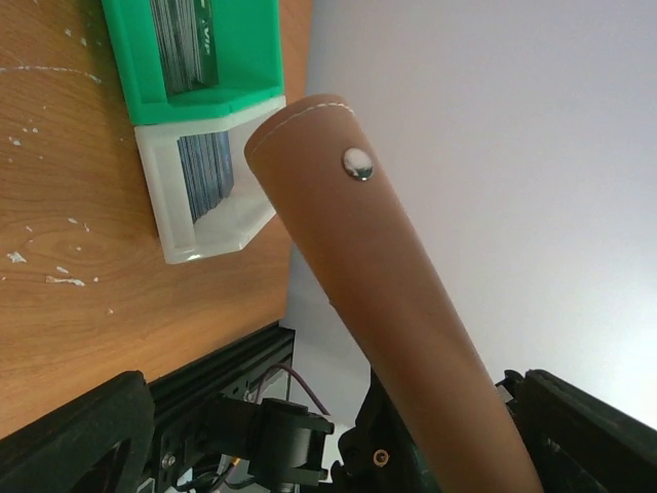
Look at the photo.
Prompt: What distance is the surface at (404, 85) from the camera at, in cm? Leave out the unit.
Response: 73.7

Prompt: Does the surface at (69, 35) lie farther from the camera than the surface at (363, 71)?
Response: No.

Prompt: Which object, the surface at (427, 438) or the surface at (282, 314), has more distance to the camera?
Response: surface at (282, 314)

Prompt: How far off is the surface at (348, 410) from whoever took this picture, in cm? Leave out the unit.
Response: 77.3

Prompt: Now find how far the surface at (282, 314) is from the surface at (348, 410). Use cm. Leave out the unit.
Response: 23.2

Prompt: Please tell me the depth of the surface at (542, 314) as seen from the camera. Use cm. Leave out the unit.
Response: 66.6

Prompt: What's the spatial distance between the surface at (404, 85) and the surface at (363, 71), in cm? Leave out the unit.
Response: 8.4

